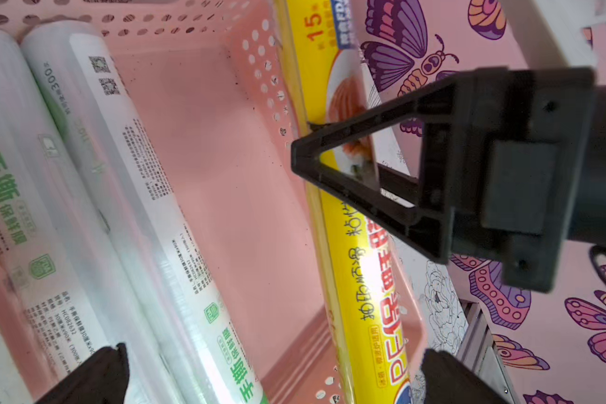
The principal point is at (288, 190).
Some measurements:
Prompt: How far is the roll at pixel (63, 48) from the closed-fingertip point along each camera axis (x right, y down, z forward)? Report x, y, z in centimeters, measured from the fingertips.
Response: [-12.2, -12.6, 8.6]

